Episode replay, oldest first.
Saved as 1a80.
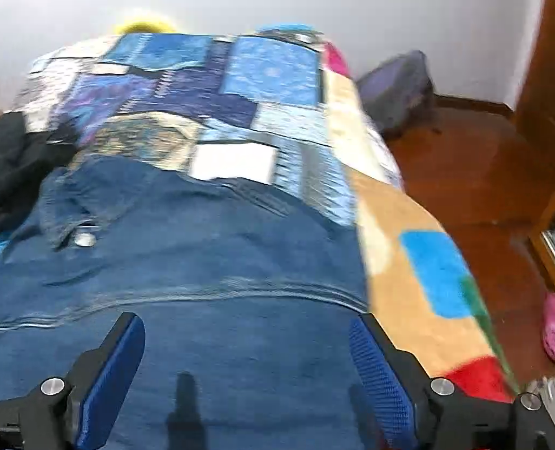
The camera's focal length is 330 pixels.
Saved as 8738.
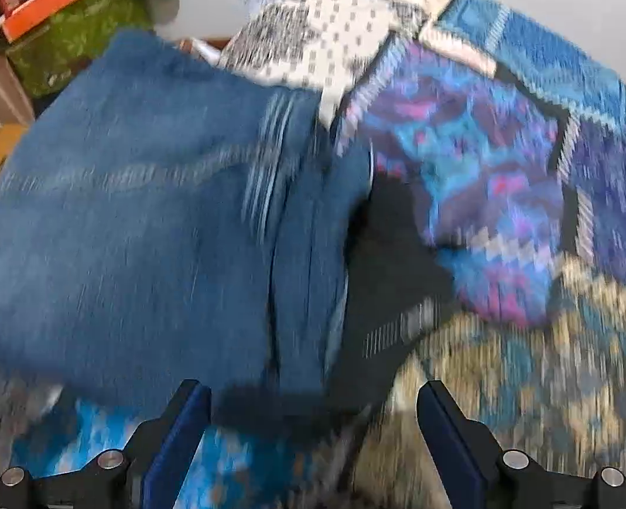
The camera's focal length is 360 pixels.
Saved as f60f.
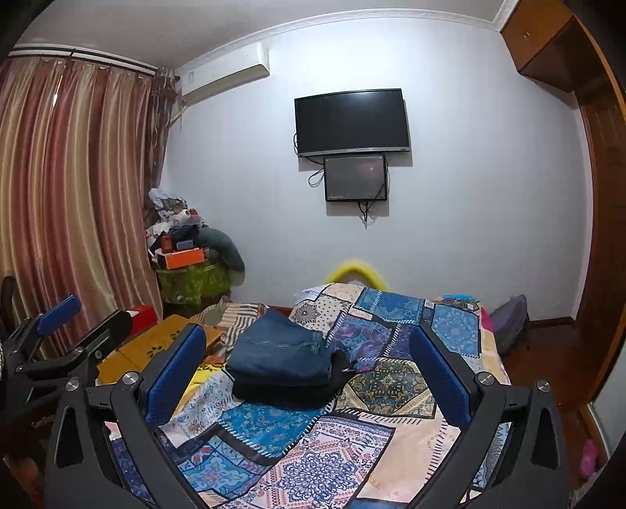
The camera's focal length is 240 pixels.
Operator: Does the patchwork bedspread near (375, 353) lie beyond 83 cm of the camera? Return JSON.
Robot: {"estimate": false}
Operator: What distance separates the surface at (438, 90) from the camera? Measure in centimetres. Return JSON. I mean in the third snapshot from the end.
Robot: {"estimate_cm": 165}
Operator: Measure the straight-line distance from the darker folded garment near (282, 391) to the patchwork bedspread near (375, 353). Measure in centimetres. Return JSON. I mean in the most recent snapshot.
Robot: {"estimate_cm": 26}
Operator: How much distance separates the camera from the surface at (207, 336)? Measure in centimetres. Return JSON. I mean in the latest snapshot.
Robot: {"estimate_cm": 87}
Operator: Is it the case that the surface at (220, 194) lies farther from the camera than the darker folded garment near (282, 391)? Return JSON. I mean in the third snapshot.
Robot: {"estimate": true}
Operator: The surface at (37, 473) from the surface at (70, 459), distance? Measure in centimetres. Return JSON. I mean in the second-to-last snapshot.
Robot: {"estimate_cm": 3}
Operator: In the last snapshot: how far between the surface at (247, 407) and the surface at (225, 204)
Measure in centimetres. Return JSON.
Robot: {"estimate_cm": 160}
